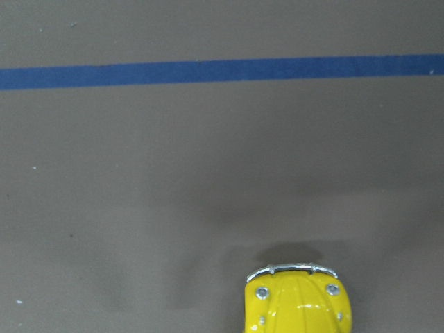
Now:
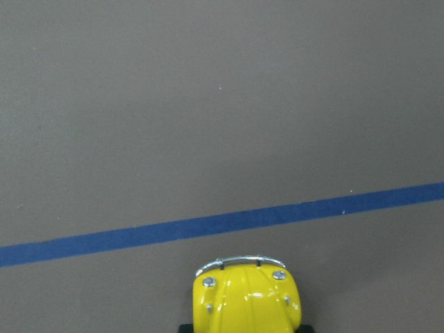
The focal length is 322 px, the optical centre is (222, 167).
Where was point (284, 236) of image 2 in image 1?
[358, 90]
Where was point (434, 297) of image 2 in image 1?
out of view
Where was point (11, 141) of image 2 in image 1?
out of view
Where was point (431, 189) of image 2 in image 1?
out of view
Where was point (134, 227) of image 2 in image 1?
[195, 61]
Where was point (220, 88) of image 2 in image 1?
out of view
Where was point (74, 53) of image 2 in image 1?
out of view
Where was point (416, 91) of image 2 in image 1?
out of view
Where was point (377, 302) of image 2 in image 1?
[442, 171]
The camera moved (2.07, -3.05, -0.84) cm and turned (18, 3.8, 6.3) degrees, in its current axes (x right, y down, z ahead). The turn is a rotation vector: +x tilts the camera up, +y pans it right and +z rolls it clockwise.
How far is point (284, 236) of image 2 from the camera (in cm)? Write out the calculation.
Match in image 1: (358, 90)
Lens distortion: small
Corrected for the turn = (358, 90) rotated by (-18, -3.8, -6.3) degrees = (326, 181)
Disparity in y = 181 - 236 = -55 px
Pixels from centre = 181 - 167 = 14 px
Depth = (focal length × move down - pixels from centre × move ahead) / disparity = (322 × (-3.05) - 14 × (-0.84)) / (-55) = (-982.1 - (-11.76)) / (-55) = -970.34 / (-55) = 17.6 cm
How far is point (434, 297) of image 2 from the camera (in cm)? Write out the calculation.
Match in image 1: out of view, so can't triangulate
Estimated depth ≈ 17.5 cm
